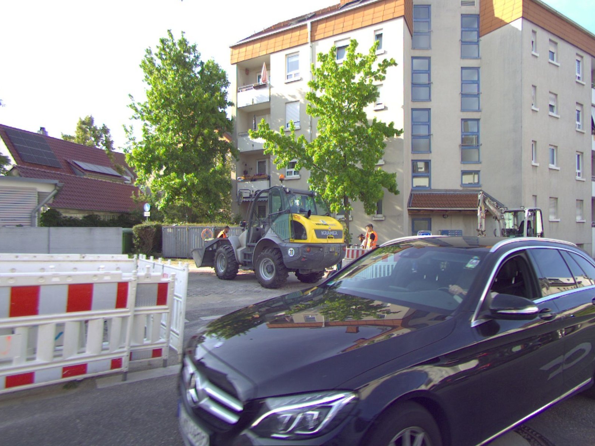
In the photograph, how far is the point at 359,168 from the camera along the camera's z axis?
16572mm

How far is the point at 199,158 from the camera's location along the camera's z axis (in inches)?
817

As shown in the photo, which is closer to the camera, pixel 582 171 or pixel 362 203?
pixel 362 203

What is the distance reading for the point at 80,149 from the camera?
32721 millimetres

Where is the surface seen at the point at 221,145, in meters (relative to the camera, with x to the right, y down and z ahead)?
(-4.36, -4.28, 20.88)

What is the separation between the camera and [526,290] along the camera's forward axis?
3117mm

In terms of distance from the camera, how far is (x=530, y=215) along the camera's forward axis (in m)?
15.4

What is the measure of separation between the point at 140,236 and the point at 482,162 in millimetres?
18711

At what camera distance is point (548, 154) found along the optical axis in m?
20.6

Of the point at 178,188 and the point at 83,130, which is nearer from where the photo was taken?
the point at 178,188

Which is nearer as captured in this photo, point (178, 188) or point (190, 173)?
point (190, 173)

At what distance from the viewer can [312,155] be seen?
14.3m

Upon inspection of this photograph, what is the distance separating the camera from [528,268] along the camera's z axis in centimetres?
337

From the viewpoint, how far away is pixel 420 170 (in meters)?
20.5

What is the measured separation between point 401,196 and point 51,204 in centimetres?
1839

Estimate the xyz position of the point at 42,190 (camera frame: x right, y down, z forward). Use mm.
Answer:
(-6610, -813, 9390)

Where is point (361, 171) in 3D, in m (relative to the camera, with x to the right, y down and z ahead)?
(2.87, -2.23, 16.49)

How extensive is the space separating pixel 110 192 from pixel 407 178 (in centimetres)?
1921

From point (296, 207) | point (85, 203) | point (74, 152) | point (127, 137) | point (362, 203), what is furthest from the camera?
point (74, 152)

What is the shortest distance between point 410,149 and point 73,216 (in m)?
19.3

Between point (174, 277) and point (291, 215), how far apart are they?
5.32 m

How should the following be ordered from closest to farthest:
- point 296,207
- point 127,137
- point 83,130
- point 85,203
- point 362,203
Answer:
point 296,207, point 362,203, point 127,137, point 85,203, point 83,130

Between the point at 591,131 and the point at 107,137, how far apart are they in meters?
42.9
